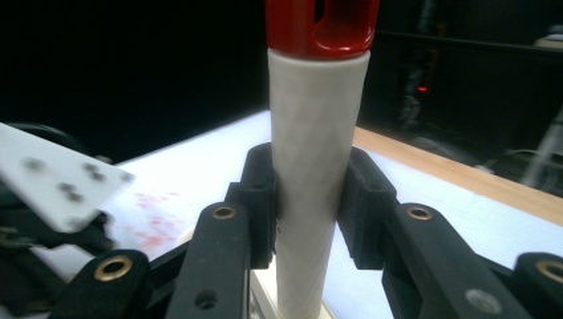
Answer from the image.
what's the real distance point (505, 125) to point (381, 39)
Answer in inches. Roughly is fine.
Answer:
~33 in
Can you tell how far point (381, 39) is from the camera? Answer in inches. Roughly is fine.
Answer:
It's 43 in away.
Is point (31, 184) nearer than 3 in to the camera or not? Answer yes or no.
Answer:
no
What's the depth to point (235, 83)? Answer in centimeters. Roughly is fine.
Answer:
Roughly 116 cm from the viewpoint.
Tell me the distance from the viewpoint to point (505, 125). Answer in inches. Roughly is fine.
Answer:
Approximately 55 in.
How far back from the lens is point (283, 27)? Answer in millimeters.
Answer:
It's roughly 63 mm from the lens.
